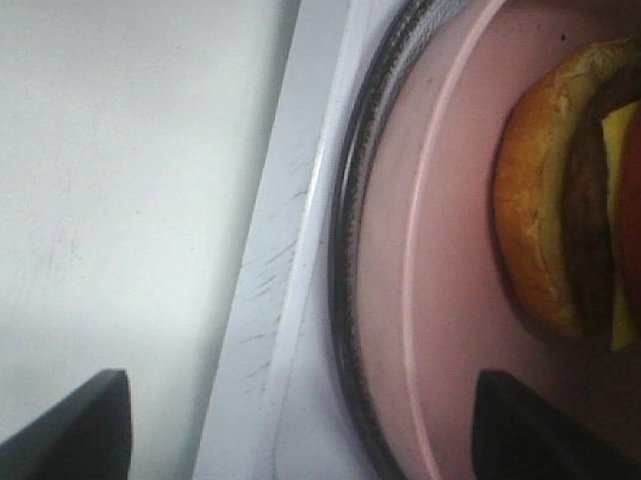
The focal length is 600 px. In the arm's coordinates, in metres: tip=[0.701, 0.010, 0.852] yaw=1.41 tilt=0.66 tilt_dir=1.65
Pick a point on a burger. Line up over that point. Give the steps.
Burger: at (594, 169)
Going straight down, the gripper lands at: (117, 297)
Error right in the image ~ 0.119 m
Error up in the image ~ 0.043 m
Image right, in the arm's axes = (cos(yaw), sin(yaw)) = (cos(1.41), sin(1.41)) = (0.160, 0.987)
Image up, in the arm's axes = (-sin(yaw), cos(yaw)) = (-0.987, 0.160)
Move = error right * image right + error up * image up = 0.119 * (0.160, 0.987) + 0.043 * (-0.987, 0.160) = (-0.023, 0.124) m
Target = tip + move = (0.701, 0.010) + (-0.023, 0.124) = (0.678, 0.134) m
Distance to move = sqrt((-0.023)**2 + 0.124**2) = 0.126 m
Lined up before moving (within 0.02 m)? 0.126 >= 0.02, so no
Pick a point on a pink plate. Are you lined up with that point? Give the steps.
Pink plate: at (439, 316)
Going straight down, the gripper lands at: (117, 297)
Error right in the image ~ 0.093 m
Error up in the image ~ -0.010 m
Image right, in the arm's axes = (cos(yaw), sin(yaw)) = (cos(1.41), sin(1.41)) = (0.160, 0.987)
Image up, in the arm's axes = (-sin(yaw), cos(yaw)) = (-0.987, 0.160)
Move = error right * image right + error up * image up = 0.093 * (0.160, 0.987) + (-0.010) * (-0.987, 0.160) = (0.025, 0.090) m
Target = tip + move = (0.701, 0.010) + (0.025, 0.090) = (0.726, 0.100) m
Distance to move = sqrt(0.025**2 + 0.090**2) = 0.093 m
Lined up (within 0.02 m)? 0.093 >= 0.02, so no
